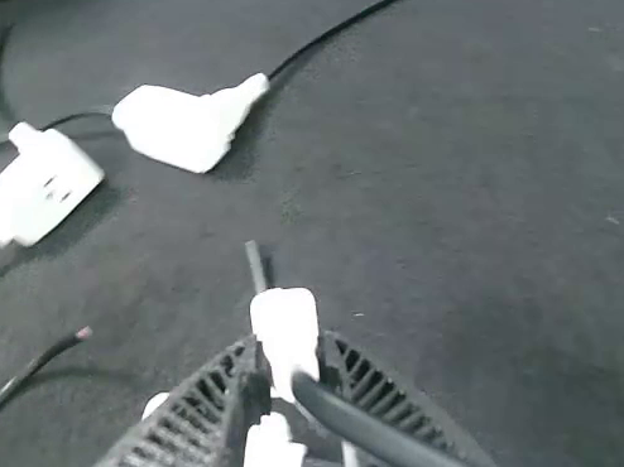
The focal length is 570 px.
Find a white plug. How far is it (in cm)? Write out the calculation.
Location: (185, 130)
Edges: (189, 95), (198, 171)
Size in pixels = √((198 − 189)² + (171 − 95)²) = 77 px
True size ≈ 3.7 cm
Distance = focal length × true size / size in pixels = 570 × 3.7 / 77 = 27.4 cm
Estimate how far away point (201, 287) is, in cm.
24.8
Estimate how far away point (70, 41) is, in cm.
35.4
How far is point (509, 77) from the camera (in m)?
0.274
